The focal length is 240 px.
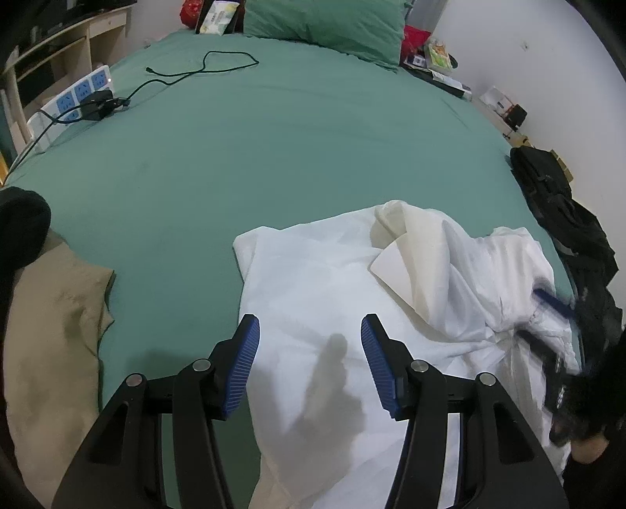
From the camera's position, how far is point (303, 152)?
25.5 centimetres

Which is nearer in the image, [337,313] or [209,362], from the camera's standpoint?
[209,362]

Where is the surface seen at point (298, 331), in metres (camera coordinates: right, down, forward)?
(-0.007, 0.048, 0.150)

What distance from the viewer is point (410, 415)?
62mm

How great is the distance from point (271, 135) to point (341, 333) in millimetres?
231

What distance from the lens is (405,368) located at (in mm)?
75

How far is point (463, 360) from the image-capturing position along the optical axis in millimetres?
167

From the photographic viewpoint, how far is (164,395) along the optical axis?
62 mm

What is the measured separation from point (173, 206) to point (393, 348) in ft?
0.639

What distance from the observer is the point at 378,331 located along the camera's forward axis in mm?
100

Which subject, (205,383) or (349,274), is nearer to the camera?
(205,383)

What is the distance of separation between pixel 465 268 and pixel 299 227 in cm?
14.1

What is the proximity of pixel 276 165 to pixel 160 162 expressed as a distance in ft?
0.409

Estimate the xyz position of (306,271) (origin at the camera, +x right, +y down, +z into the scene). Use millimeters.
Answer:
(-2, 10, 172)

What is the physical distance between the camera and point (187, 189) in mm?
194

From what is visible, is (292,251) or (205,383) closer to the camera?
(205,383)

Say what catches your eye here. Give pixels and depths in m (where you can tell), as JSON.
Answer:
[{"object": "green bed sheet", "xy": [273, 137], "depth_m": 0.259}, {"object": "tan cloth", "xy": [51, 313]}, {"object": "green pillow", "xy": [324, 23]}, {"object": "large white garment", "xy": [333, 282], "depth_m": 0.173}, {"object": "power strip", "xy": [74, 98]}, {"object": "black cable", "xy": [204, 70]}]

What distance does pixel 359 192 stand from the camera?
0.796ft
